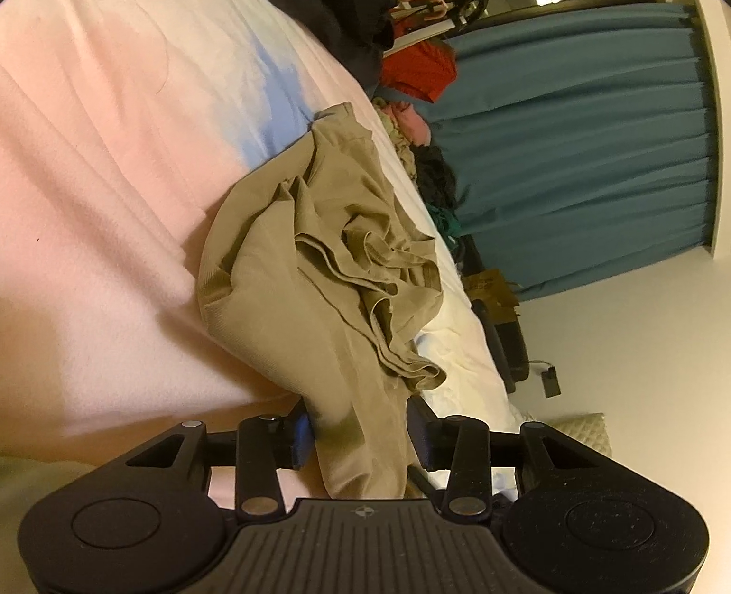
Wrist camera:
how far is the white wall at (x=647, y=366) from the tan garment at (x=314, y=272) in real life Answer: Around 1948 mm
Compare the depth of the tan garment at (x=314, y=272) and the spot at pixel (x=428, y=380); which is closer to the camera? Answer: The tan garment at (x=314, y=272)
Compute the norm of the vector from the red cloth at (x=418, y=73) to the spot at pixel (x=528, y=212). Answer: Around 986 mm
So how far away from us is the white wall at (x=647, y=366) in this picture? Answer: Around 1392 mm
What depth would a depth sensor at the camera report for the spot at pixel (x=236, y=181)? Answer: Around 194 mm
